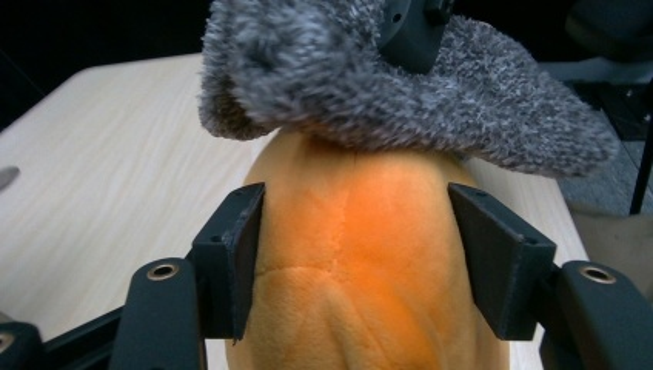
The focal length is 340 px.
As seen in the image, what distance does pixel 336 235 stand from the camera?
0.263ft

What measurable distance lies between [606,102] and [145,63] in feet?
4.68

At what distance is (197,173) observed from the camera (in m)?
0.30

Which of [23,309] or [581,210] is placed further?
[581,210]

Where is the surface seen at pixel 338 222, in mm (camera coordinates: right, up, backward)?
(3, -9, -82)

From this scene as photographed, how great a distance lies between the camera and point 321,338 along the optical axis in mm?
72

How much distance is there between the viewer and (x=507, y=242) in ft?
0.23

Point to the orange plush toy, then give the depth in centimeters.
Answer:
[362,270], 7.6 centimeters

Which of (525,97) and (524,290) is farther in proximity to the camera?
(525,97)

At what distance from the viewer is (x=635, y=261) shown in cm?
25.8

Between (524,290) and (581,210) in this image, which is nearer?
(524,290)

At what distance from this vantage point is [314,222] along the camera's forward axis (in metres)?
0.08

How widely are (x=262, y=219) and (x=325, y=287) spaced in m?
0.03

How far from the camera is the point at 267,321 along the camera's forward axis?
77mm

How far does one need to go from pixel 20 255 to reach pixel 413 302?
0.33 m

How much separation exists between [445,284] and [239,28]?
0.264ft

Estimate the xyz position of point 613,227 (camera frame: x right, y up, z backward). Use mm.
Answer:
(246, -36, -284)

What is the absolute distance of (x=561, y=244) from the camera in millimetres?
192
